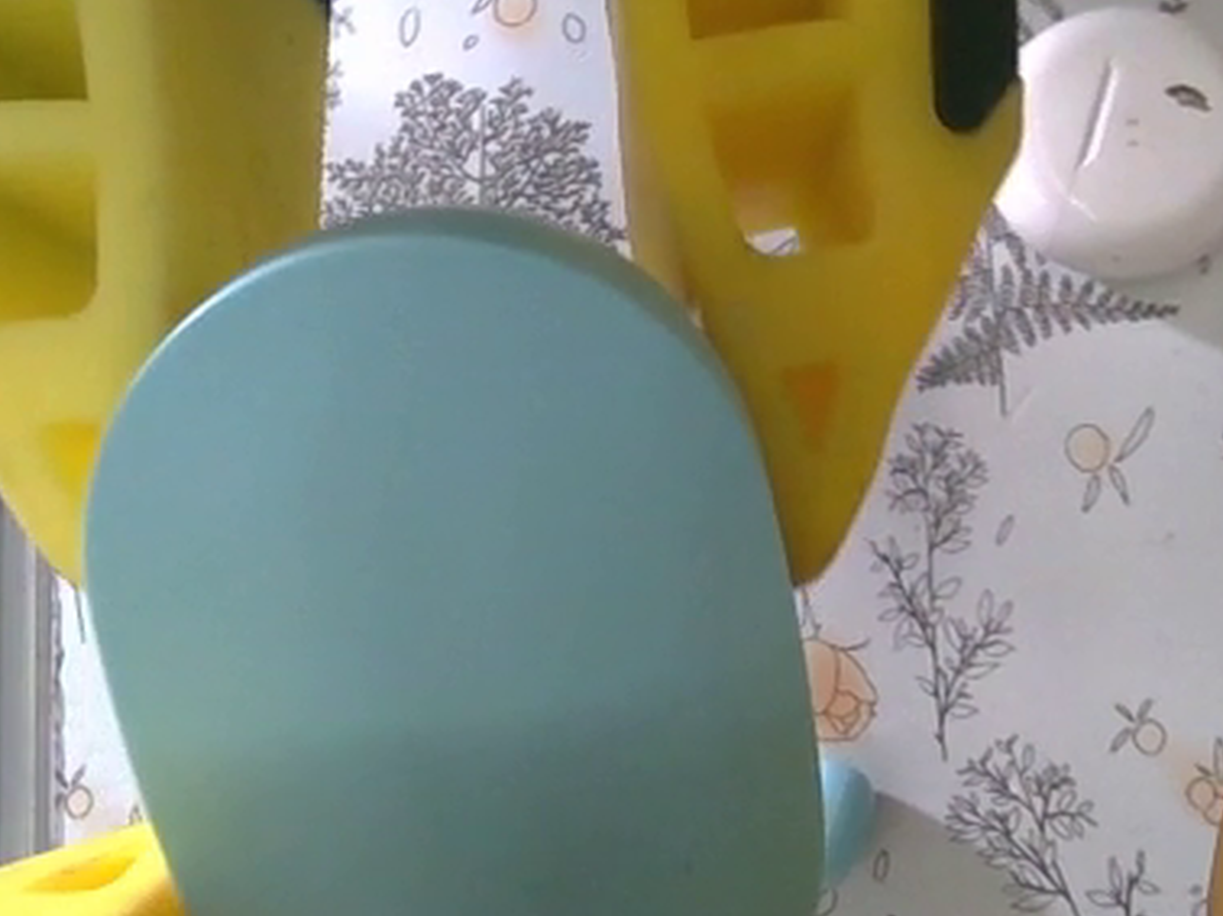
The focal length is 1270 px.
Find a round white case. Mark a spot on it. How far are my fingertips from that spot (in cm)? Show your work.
Where the fingertips would meet: pixel (746, 865), depth ≈ 9.3 cm
Round white case: pixel (1134, 144), depth ≈ 21.9 cm
Forward = object depth - fingertip depth = 21.9 - 9.3 = 12.6 cm
Right of the fingertips ≈ 6.9 cm
Down from the fingertips ≈ -7.7 cm
Distance = √(forward² + right² + down²) = √(12.6² + 6.9² + (-7.7)²) = 16.3 cm
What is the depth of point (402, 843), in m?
0.072
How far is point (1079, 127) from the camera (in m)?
0.221
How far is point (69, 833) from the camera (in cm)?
24.2
